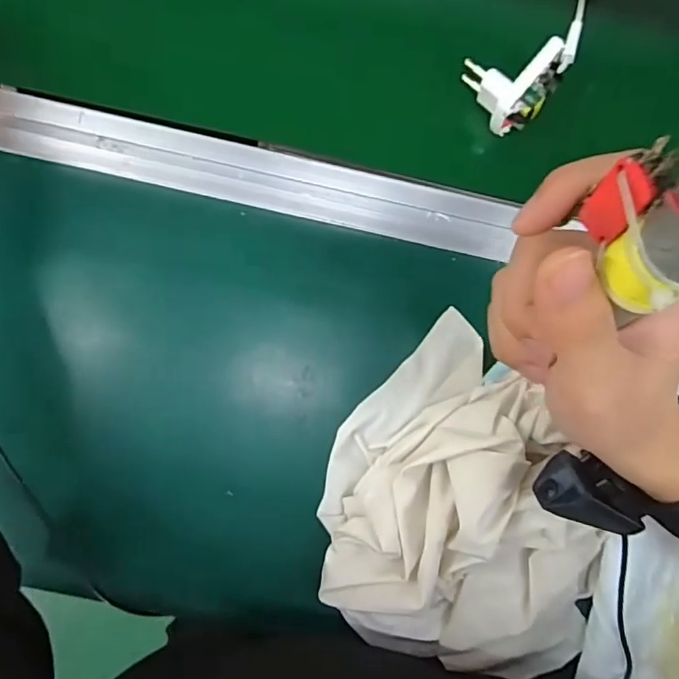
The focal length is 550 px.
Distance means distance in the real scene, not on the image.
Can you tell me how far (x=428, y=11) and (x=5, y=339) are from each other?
0.421m

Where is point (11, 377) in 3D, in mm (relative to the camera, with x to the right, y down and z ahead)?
(-244, 30, 418)

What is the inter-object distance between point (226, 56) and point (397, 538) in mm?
406

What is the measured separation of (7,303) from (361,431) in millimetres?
277

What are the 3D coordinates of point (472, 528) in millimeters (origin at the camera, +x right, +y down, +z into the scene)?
(81, 115, 323)

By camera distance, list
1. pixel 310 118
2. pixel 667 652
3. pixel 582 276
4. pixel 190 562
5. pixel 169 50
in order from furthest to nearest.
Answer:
pixel 310 118 > pixel 169 50 > pixel 190 562 > pixel 667 652 > pixel 582 276

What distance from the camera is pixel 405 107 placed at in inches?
19.52

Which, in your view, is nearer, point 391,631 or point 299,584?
point 391,631

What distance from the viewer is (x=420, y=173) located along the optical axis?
50.9 centimetres

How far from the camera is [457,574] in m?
0.355

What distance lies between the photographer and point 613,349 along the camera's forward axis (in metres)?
0.187

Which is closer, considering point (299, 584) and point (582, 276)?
point (582, 276)

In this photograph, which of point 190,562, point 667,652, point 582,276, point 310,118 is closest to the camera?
point 582,276

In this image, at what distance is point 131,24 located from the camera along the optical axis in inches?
17.31

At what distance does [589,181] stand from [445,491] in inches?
8.66

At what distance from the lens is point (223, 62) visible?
47.6cm

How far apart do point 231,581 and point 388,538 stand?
15.4 cm

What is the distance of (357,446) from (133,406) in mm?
213

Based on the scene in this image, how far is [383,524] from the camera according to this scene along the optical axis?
339mm

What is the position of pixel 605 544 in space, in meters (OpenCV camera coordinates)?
(0.183, 0.141, 0.361)

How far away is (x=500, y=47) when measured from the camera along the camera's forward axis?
1.484ft

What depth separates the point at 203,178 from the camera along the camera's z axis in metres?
0.409

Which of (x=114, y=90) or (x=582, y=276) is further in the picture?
(x=114, y=90)
